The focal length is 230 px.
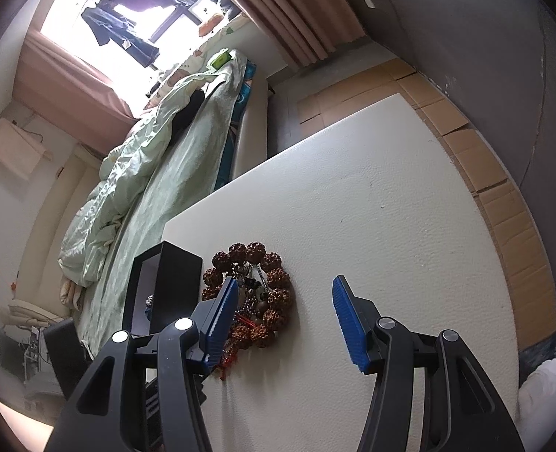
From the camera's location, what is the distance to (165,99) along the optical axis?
0.70 m

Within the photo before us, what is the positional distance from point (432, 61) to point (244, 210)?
0.92 meters

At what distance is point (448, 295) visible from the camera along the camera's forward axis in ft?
0.34

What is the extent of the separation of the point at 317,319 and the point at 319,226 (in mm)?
78

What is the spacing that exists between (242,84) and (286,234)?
1.09 metres

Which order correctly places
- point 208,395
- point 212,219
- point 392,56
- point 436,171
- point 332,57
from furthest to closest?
1. point 332,57
2. point 392,56
3. point 212,219
4. point 208,395
5. point 436,171

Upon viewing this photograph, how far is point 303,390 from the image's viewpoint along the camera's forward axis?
0.441ft

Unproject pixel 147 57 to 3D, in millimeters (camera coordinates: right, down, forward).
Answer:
(-1263, -1588, 1424)

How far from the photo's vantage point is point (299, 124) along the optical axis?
3.548 ft

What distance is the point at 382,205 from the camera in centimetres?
16.1

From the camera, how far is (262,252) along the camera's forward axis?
19.9 centimetres

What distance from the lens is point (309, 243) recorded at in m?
0.19

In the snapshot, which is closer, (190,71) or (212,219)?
(212,219)

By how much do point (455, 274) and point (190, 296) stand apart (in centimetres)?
26.2

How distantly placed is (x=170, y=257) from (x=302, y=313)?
16.4cm

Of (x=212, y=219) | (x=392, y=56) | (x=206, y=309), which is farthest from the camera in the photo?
(x=392, y=56)

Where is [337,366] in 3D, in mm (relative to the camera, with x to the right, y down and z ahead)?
(40, 97, 130)

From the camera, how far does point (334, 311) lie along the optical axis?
0.498 feet

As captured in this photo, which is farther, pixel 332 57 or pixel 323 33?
pixel 332 57

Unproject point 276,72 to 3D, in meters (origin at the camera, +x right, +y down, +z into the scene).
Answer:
(-0.020, -1.148, 1.415)

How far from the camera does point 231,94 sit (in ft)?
2.80

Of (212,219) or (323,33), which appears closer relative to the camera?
(212,219)

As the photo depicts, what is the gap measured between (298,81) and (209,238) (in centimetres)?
147.2
